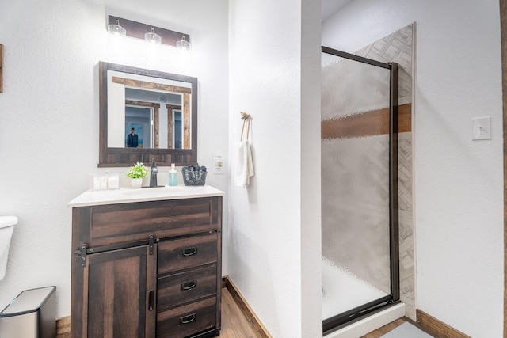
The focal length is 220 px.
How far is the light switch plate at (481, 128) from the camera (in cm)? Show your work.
Opposite edges: (481, 116), (481, 140)
Physical size ~ 12.6 cm
Size in the image = 140 - 116 = 24 px
Distance from the camera = focal length * physical size / size in the image = 220 * 12.6 / 24 = 115.5 cm
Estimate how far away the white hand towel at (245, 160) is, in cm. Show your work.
Opposite edges: (244, 140), (244, 186)
Physical size ~ 32.1 cm
Size in the image = 186 - 140 = 46 px
Distance from the camera = focal length * physical size / size in the image = 220 * 32.1 / 46 = 153.5 cm
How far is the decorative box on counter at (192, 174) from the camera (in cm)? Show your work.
Opposite edges: (181, 173), (207, 173)
Physical size ~ 19.6 cm
Size in the image = 207 - 181 = 26 px
Distance from the camera = focal length * physical size / size in the image = 220 * 19.6 / 26 = 165.8 cm
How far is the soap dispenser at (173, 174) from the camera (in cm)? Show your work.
Opposite edges: (172, 163), (172, 186)
Physical size ~ 17.8 cm
Size in the image = 186 - 163 = 23 px
Distance from the camera = focal length * physical size / size in the image = 220 * 17.8 / 23 = 170.3 cm
